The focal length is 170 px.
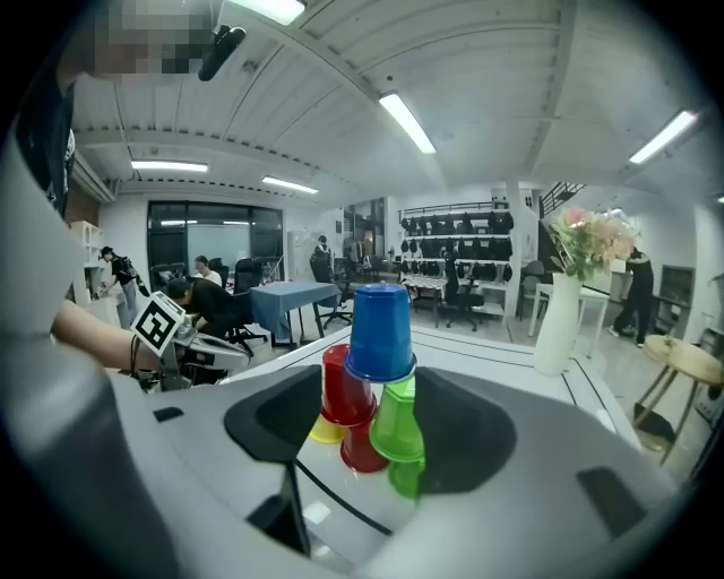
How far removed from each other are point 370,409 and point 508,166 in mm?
4304

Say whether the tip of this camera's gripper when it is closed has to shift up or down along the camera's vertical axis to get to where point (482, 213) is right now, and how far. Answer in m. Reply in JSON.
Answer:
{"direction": "up", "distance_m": 1.242}

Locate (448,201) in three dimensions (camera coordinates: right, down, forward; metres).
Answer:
(1.982, -2.061, 3.725)

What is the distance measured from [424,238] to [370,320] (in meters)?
3.240

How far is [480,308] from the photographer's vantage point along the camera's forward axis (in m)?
2.704

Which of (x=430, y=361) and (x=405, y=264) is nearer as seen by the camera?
(x=430, y=361)

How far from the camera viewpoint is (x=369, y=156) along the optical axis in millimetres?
2735

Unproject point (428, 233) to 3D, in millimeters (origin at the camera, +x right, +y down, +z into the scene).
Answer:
(1166, -1008, 3126)

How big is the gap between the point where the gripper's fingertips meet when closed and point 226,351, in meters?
0.264

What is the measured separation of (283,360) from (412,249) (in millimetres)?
3147

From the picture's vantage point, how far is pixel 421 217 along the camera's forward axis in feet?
9.869

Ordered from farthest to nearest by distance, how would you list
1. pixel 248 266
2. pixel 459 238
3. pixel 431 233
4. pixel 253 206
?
pixel 253 206
pixel 431 233
pixel 459 238
pixel 248 266

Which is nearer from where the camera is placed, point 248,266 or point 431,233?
point 248,266

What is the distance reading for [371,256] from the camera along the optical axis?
5.113 meters

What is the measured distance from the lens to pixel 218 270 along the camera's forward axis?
6.640 feet

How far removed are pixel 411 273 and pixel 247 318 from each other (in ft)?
9.293

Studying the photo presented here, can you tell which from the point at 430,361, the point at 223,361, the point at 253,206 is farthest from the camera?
the point at 253,206

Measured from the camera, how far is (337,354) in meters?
0.180

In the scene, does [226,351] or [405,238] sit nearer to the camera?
[226,351]

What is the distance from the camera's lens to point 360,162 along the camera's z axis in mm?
2945

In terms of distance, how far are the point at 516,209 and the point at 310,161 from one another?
3914 millimetres

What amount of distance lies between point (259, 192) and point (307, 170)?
1.968m

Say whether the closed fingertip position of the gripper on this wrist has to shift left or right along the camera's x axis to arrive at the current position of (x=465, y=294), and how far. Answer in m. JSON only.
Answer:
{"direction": "right", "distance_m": 1.482}

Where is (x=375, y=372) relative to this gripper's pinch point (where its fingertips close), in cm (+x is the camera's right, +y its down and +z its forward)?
(1.3, 2.1, 2.8)

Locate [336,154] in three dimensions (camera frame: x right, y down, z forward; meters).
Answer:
(-0.567, -2.374, 2.612)

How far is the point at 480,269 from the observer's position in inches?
102.24

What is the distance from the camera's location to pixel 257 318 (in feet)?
5.306
